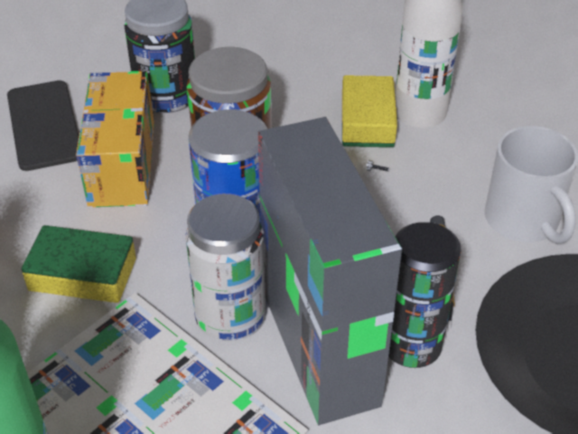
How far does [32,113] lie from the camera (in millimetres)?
1041

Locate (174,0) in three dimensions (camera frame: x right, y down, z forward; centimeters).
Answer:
(-12.2, -23.1, 100.0)

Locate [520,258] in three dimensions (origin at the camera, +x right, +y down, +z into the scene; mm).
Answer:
(223, 40, 899)

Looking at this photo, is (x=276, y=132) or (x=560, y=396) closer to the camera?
(x=276, y=132)

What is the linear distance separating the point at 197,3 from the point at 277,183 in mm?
577

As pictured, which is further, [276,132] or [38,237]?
[38,237]

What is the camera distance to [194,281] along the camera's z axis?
2.580ft

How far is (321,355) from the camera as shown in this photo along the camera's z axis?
69.9 centimetres

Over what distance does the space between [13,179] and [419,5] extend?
17.92 inches

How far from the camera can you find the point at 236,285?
771mm

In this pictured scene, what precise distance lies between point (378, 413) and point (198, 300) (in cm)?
18.0

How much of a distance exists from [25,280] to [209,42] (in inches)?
16.77

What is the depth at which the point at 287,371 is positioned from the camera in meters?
0.807

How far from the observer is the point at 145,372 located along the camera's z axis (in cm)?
79.4

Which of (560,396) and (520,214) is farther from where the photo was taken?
(520,214)

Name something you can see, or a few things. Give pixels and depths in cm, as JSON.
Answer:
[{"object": "box", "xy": [327, 268], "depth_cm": 63.0}]

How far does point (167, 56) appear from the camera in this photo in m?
0.994

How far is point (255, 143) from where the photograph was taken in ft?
2.788
